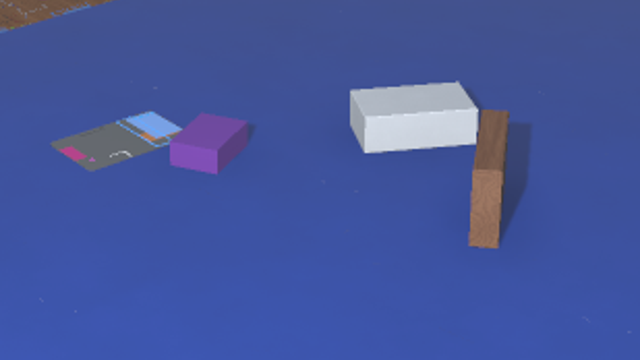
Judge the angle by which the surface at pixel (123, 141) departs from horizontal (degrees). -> ~0°
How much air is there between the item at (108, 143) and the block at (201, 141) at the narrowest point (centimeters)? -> ~0.6 centimeters
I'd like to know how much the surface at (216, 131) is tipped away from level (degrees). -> ~1°
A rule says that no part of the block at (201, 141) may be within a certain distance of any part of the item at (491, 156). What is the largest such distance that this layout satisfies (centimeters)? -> ~16.4 centimeters
